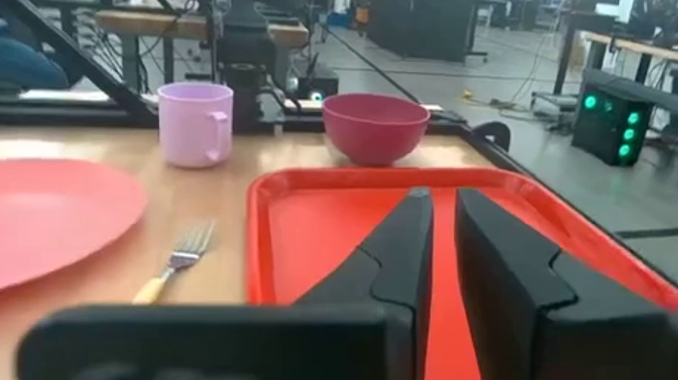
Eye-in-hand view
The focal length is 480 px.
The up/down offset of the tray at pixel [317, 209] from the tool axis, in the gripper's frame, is 205 mm down.
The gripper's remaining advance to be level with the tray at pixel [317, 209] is 361 mm.
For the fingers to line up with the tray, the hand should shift 95 mm to the left.
